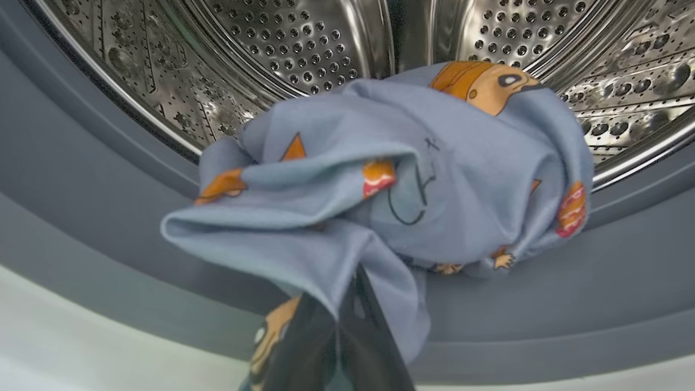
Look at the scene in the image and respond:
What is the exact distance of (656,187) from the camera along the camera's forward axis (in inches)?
5.41

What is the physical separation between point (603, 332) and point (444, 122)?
83 mm

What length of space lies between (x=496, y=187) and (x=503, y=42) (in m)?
0.314

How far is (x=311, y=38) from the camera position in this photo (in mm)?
396

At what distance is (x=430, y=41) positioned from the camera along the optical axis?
0.367 m

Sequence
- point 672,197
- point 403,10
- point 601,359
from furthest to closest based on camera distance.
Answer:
point 403,10, point 672,197, point 601,359

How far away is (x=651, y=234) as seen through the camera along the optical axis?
128 mm

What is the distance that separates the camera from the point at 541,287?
13.1 cm

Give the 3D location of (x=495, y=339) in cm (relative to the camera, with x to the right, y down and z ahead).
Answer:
(4.6, 4.5, 11.5)

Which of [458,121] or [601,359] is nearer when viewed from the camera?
[601,359]

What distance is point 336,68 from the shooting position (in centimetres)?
41.4

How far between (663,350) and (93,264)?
0.162 metres

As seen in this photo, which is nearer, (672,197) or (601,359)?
(601,359)

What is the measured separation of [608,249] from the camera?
133 mm

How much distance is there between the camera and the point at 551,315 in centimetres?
12.0

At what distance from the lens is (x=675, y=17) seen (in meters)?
0.298

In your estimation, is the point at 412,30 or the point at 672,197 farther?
the point at 412,30

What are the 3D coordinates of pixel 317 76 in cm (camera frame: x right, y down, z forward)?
(-3.4, -13.3, 42.3)

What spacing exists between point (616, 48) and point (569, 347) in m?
0.337

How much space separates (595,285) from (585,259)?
0.013 metres

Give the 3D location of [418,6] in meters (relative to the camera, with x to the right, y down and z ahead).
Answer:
(0.065, -0.175, 0.348)

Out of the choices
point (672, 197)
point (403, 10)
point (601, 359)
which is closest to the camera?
point (601, 359)

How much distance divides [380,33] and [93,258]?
1.136ft
